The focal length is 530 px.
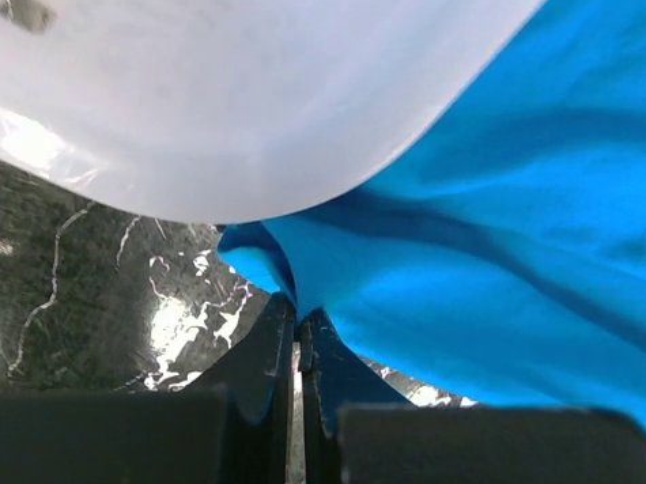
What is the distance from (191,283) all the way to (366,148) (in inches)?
6.37

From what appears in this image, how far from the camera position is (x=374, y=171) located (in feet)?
0.260

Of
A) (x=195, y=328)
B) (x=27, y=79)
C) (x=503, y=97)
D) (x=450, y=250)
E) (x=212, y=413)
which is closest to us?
(x=212, y=413)

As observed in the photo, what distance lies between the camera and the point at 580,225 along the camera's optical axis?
0.729ft

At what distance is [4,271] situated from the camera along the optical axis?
0.685ft

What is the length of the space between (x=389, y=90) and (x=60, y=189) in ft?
0.513

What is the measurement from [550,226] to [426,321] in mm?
65

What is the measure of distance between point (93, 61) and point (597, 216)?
0.677ft

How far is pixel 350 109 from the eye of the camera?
78mm

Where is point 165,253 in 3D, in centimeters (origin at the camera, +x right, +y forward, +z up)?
(-6.4, 21.3, -0.5)

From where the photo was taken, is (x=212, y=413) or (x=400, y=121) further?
(x=400, y=121)

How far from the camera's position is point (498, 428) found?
0.033 metres

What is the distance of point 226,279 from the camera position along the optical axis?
0.224 m

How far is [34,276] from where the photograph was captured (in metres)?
0.212

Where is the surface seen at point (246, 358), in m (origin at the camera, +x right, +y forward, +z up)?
(-0.014, 0.097, -0.021)

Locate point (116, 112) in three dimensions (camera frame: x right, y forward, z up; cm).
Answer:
(-3.0, 7.6, 1.9)

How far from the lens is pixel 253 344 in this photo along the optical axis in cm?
10.4

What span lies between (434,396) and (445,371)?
0.169 ft

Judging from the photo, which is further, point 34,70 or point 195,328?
point 195,328

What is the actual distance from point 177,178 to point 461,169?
140mm

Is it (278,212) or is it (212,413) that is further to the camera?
(278,212)

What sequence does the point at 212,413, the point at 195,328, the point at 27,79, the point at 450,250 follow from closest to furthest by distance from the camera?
1. the point at 212,413
2. the point at 27,79
3. the point at 450,250
4. the point at 195,328

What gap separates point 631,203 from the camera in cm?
21.9
